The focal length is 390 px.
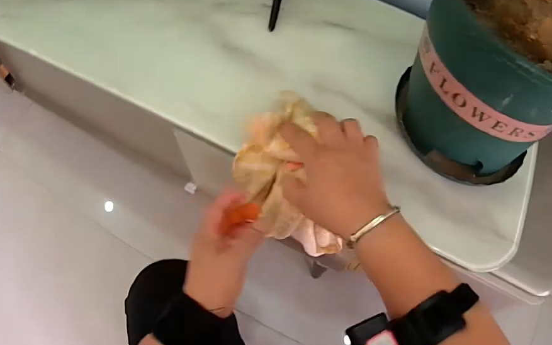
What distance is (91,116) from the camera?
2.371 feet

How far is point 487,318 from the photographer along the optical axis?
0.850 feet

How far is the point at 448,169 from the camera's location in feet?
1.360

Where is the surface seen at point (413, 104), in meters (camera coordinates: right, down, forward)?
(0.153, -0.077, 0.407)

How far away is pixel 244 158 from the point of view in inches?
16.47

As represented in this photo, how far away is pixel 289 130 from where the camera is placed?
396mm

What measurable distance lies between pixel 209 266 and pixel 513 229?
34.8 centimetres

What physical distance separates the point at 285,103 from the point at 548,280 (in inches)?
16.58

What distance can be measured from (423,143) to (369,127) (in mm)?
66

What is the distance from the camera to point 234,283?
0.343 m

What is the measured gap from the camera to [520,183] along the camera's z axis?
41.6 cm

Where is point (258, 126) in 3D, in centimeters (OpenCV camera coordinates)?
(-1.8, -4.7, 39.8)

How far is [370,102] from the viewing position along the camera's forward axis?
461mm

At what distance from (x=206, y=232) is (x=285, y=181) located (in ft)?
0.304

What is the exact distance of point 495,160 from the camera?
0.372m

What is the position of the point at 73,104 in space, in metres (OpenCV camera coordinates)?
(-0.423, -0.146, 0.723)
